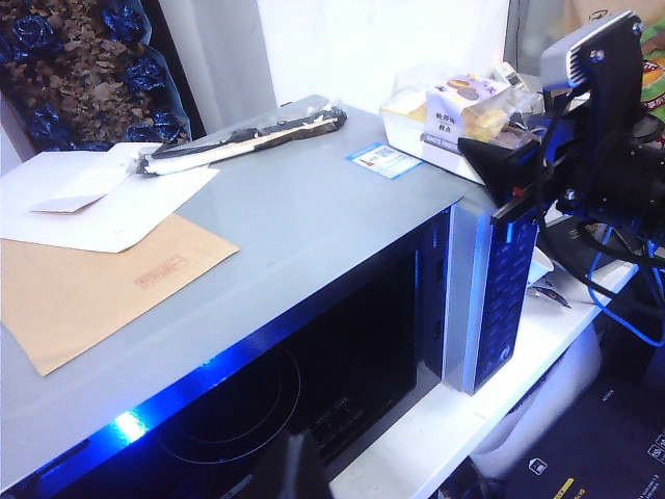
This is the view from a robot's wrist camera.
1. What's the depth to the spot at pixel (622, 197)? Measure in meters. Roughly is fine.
about 0.30 m
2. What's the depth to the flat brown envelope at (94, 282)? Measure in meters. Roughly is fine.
about 0.33 m
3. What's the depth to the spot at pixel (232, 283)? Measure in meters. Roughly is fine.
about 0.32 m
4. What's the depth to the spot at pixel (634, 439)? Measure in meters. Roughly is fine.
about 0.75 m
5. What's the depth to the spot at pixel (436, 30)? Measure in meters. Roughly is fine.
about 0.88 m
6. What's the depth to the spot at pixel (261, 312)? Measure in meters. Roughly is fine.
about 0.30 m
